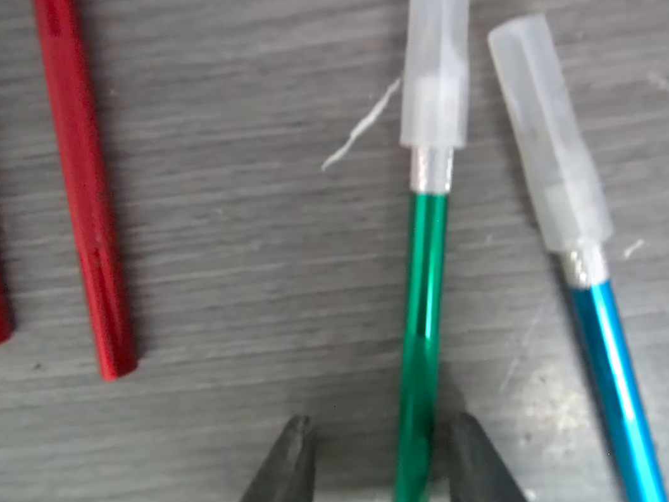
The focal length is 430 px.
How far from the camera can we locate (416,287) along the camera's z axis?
8.6 cm

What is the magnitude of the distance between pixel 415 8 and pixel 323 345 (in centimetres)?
6.7

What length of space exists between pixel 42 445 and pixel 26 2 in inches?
3.60

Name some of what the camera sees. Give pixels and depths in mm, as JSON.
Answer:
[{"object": "green knife", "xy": [423, 297], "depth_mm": 86}, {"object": "capped blue knife", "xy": [616, 395], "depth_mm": 84}]

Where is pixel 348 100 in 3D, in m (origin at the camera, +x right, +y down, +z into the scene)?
(0.003, -0.028, 0.082)

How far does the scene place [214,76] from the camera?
85 mm

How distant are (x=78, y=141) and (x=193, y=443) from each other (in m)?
0.07

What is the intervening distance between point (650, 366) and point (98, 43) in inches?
5.09

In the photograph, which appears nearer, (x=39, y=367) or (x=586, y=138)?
(x=586, y=138)

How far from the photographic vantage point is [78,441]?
0.11 m

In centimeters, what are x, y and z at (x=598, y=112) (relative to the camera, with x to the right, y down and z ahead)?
(5.1, -2.5, 7.6)

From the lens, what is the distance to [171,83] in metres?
0.09

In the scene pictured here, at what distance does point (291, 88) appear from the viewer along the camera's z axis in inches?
3.28

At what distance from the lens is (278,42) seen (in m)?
0.08

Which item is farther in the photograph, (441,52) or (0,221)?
(0,221)

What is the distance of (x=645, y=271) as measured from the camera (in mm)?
81

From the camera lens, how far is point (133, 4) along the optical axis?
3.31 inches
